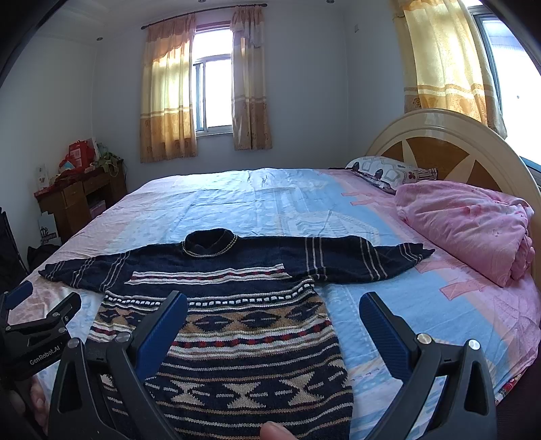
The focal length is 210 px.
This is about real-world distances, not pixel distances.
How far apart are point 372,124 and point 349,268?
176.1 centimetres

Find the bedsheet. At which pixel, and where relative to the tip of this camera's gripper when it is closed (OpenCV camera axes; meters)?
(390, 284), offset (0.251, 0.072, 0.257)

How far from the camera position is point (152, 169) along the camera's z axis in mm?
2111

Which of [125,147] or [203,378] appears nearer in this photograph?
[203,378]

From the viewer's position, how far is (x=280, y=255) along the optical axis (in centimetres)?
49.6

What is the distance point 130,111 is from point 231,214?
235.8 centimetres

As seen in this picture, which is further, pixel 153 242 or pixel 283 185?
pixel 283 185

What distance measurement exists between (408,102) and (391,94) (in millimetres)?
293

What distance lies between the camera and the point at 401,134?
1.15 meters

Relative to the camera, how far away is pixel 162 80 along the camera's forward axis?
64.23 inches

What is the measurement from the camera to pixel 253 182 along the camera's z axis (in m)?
1.17

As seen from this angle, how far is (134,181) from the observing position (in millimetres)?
2139

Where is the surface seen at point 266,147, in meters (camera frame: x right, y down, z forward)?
(-0.058, -0.923, 2.115)

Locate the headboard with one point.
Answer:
(436,135)

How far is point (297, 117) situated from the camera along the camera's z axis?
2045mm

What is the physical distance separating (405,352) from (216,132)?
2.43 meters

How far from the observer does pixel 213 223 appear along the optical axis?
69.6 centimetres

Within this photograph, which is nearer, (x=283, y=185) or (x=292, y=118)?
(x=283, y=185)

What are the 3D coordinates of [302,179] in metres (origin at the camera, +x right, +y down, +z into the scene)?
(0.180, -0.318, 1.195)
